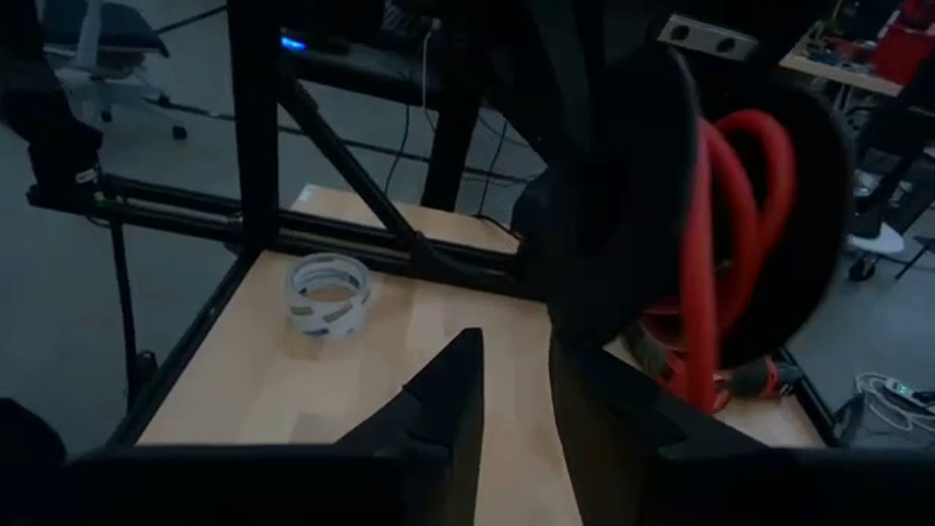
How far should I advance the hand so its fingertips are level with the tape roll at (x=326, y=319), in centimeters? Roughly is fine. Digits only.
36
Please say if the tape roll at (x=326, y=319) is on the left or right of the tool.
left
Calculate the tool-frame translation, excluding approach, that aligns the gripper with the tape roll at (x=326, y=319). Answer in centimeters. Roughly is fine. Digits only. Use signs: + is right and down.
-17, 18
